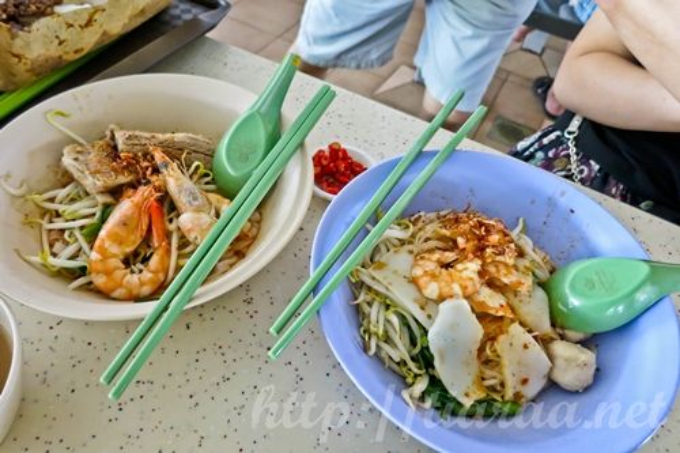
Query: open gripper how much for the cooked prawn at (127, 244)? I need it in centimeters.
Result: 4.9
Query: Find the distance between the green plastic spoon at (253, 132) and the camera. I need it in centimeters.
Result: 61.9
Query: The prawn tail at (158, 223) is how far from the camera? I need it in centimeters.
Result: 59.2
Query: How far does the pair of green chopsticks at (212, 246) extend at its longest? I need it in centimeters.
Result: 22.9
